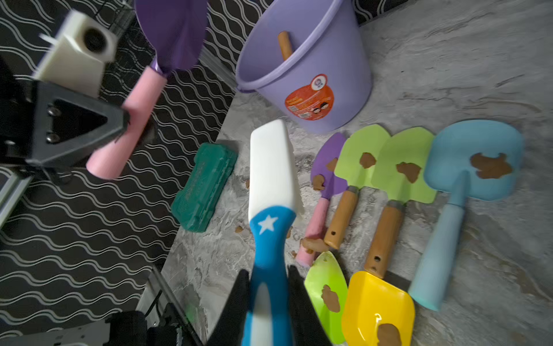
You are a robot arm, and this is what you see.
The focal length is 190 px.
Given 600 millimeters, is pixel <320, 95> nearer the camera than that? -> Yes
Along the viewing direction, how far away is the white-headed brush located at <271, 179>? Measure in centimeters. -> The camera is 13.0 centimeters from the white-headed brush located at <271, 179>.
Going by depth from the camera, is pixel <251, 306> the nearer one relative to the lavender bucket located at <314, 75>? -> Yes
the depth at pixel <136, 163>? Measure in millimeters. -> Looks like 621 millimeters.
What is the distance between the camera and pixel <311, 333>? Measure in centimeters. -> 6.0 centimeters from the camera.
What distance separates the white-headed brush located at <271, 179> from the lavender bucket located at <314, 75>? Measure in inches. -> I'd say 7.8 inches.
